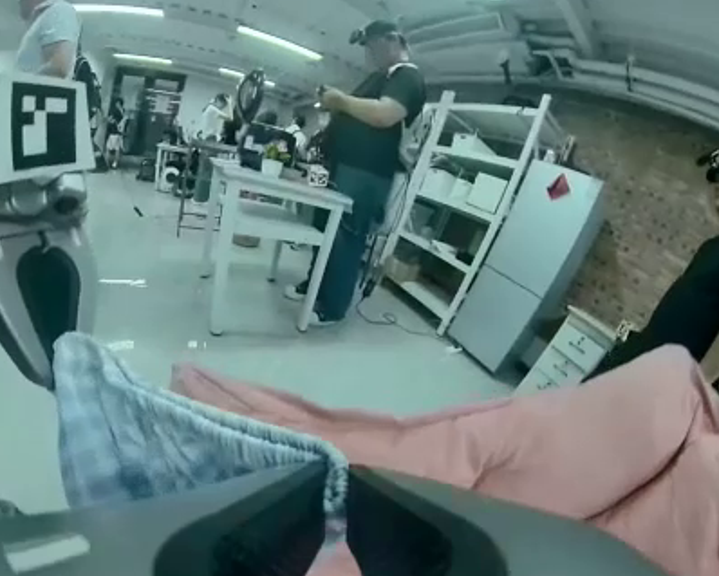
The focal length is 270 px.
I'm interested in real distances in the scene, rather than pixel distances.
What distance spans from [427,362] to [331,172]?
1.292m

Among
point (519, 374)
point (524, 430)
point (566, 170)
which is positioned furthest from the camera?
point (519, 374)

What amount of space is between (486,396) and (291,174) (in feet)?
5.618

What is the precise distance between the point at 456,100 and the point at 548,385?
3.186 m

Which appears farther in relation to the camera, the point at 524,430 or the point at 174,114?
the point at 174,114

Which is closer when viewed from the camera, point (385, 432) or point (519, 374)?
point (385, 432)

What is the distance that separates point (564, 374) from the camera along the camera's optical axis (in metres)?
1.464

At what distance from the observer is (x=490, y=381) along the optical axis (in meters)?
1.776

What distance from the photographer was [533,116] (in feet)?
5.459

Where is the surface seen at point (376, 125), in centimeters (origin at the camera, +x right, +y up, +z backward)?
(8.8, 78.8, -124.6)

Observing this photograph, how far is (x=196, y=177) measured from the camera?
3490 mm

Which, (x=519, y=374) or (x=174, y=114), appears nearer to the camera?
(x=519, y=374)

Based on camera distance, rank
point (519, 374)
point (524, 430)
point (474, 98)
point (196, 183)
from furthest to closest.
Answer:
point (196, 183) → point (474, 98) → point (519, 374) → point (524, 430)

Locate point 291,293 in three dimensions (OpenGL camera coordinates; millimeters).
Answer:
(-486, -33, -1919)

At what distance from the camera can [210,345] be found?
1.205 metres

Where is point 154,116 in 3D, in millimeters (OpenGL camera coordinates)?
(-4270, 3867, -4569)

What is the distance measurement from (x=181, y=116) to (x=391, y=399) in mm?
6796

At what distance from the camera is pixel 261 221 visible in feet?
3.960

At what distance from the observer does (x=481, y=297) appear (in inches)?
78.05

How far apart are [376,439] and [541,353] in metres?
2.265

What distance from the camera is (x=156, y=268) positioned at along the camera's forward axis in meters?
1.691

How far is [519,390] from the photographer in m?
1.692

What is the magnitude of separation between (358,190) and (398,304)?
4.277 ft
